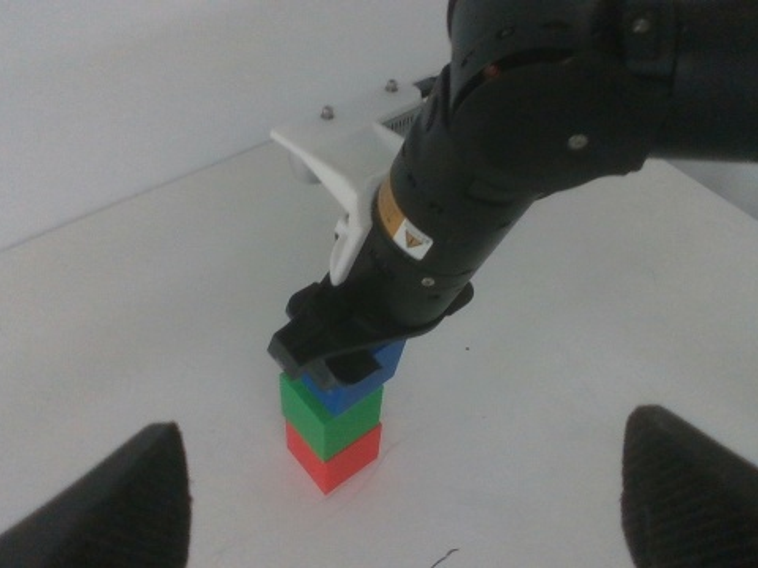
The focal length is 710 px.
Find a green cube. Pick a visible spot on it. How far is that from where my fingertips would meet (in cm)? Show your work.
Where the fingertips would meet: pixel (411, 470), depth ≈ 11.9 cm
Green cube: pixel (327, 431), depth ≈ 46.3 cm
Forward = object depth - fingertip depth = 46.3 - 11.9 = 34.4 cm
Right of the fingertips ≈ -4.3 cm
Down from the fingertips ≈ 6.4 cm
Total distance = sqrt(forward^2 + right^2 + down^2) = sqrt(34.4^2 + (-4.3)^2 + 6.4^2) = 35.3 cm
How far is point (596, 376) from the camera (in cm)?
62.9
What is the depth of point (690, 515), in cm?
9.6
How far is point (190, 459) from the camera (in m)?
0.554
